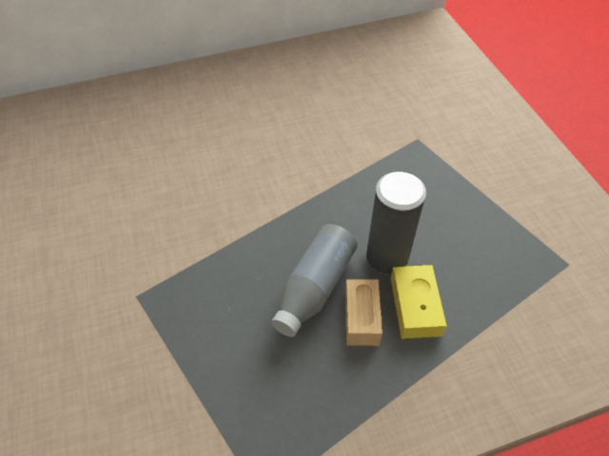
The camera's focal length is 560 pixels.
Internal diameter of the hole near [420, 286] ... 2 cm
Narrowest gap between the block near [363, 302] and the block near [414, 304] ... 2 cm
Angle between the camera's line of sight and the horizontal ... 53°
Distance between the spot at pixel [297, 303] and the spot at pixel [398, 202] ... 16 cm
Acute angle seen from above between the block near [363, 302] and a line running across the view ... 89°
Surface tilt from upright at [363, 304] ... 90°
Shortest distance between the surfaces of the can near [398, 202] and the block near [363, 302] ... 3 cm
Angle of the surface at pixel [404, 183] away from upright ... 90°
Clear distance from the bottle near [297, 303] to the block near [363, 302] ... 1 cm
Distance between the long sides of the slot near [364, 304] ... 2 cm
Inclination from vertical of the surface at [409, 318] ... 90°
